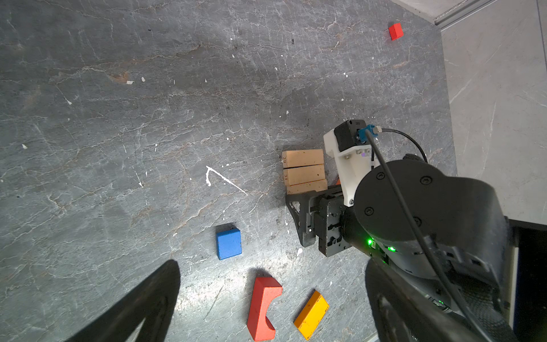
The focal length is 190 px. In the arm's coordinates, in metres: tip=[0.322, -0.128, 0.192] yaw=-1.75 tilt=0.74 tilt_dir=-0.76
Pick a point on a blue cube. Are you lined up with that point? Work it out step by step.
Blue cube: pixel (228, 239)
Where the gripper would land, going straight down: (210, 220)
Error right in the picture ≈ 0.021 m
Error up in the picture ≈ -0.023 m
Picture right, in the arm's axes = (cos(yaw), sin(yaw)) = (cos(-1.75), sin(-1.75)) = (-0.178, -0.984)
Picture up, in the arm's axes = (-sin(yaw), cos(yaw)) = (0.984, -0.178)
Move = error right · picture right + error up · picture up = 0.021 · (-0.178, -0.984) + (-0.023) · (0.984, -0.178) = (-0.026, -0.017) m
Target = tip + move = (0.322, -0.128) + (-0.026, -0.017) = (0.296, -0.145) m
Length of the move = √((-0.026)² + (-0.017)²) = 0.031 m
Lined up (within 0.02 m)? 0.031 ≥ 0.02, so no
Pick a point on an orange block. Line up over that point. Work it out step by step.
Orange block: pixel (268, 289)
Where the gripper would land, going straight down: (210, 220)
Error right in the picture ≈ 0.074 m
Error up in the picture ≈ -0.086 m
Picture right, in the arm's axes = (cos(yaw), sin(yaw)) = (cos(-1.75), sin(-1.75)) = (-0.178, -0.984)
Picture up, in the arm's axes = (-sin(yaw), cos(yaw)) = (0.984, -0.178)
Move = error right · picture right + error up · picture up = 0.074 · (-0.178, -0.984) + (-0.086) · (0.984, -0.178) = (-0.098, -0.058) m
Target = tip + move = (0.322, -0.128) + (-0.098, -0.058) = (0.224, -0.186) m
Length of the move = √((-0.098)² + (-0.058)²) = 0.114 m
Lined up already (within 0.02 m)? 0.114 ≥ 0.02, so no
